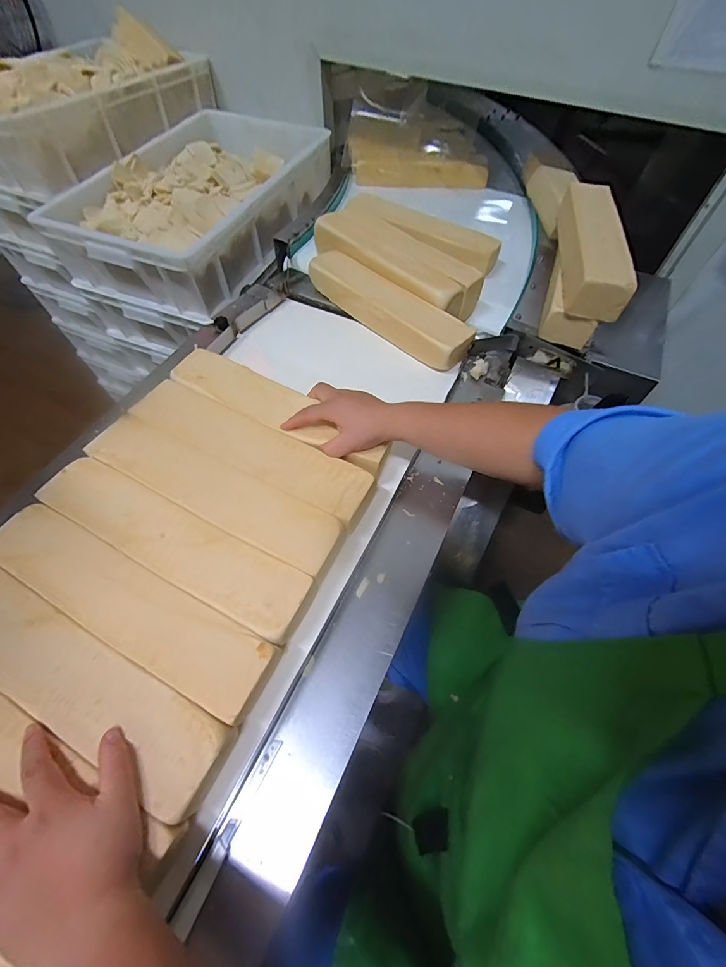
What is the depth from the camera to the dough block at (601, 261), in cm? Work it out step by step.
Edges: (588, 183), (604, 322)
Actual span across the line of sight: about 24.5 cm
Span in pixels = sqrt((604 - 588)^2 + (322 - 183)^2) = 140 px
Focal length: about 380 px
Depth = focal length * actual span / span in pixels = 380 * 24.5 / 140 = 66.5 cm
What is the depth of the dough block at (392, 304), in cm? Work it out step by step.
Edges: (308, 266), (464, 355)
Actual span across the line of sight: about 33.5 cm
Span in pixels = sqrt((464 - 308)^2 + (355 - 266)^2) = 180 px
Depth = focal length * actual span / span in pixels = 380 * 33.5 / 180 = 70.7 cm
